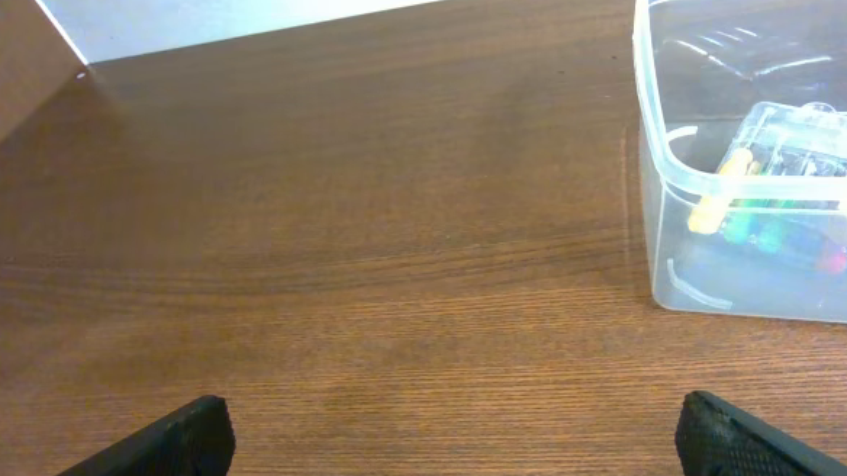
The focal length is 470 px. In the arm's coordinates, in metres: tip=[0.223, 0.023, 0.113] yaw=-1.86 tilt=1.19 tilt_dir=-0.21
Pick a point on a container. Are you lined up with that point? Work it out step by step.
Container: at (778, 70)
Going straight down, the gripper lands: below the image
Gap right in the image ≈ 0.208 m
Gap up in the image ≈ 0.279 m
Image right, in the arm's axes = (cos(yaw), sin(yaw)) = (cos(-1.86), sin(-1.86)) = (-0.285, -0.958)
Image up, in the arm's axes = (-sin(yaw), cos(yaw)) = (0.958, -0.285)
Move = gap right * image right + gap up * image up = 0.208 * (-0.285, -0.958) + 0.279 * (0.958, -0.285) = (0.208, -0.279) m
Target = tip + move = (0.223, 0.023) + (0.208, -0.279) = (0.431, -0.256) m
Distance to move = sqrt(0.208^2 + (-0.279)^2) = 0.348 m
Lined up (within 0.02 m)? 0.348 >= 0.02, so no
